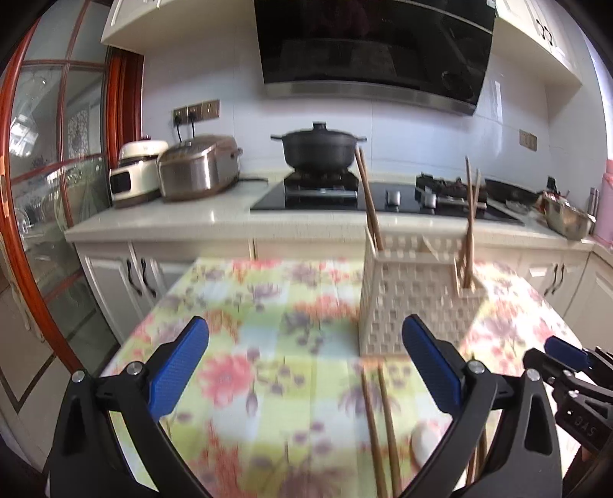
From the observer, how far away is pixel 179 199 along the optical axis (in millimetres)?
695

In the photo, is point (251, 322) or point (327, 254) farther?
point (327, 254)

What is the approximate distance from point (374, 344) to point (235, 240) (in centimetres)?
37.4

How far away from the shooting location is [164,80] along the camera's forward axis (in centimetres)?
81.1

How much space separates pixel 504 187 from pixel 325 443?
112.6 cm

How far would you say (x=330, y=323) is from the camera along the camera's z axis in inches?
13.39

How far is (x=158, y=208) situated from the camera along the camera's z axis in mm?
668

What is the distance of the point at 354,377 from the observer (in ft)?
0.821

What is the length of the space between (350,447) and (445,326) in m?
0.172

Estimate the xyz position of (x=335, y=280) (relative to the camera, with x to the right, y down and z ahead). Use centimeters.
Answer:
(5.6, 5.5, 44.8)

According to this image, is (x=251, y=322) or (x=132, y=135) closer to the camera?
(x=251, y=322)

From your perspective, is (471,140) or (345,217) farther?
(471,140)

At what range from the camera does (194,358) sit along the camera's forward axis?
0.092 meters

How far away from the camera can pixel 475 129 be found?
32.23 inches

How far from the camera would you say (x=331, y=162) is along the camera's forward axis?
640mm

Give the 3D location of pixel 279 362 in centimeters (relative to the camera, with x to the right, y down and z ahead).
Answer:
(-3.3, 13.9, 27.4)

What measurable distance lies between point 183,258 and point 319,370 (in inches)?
17.97
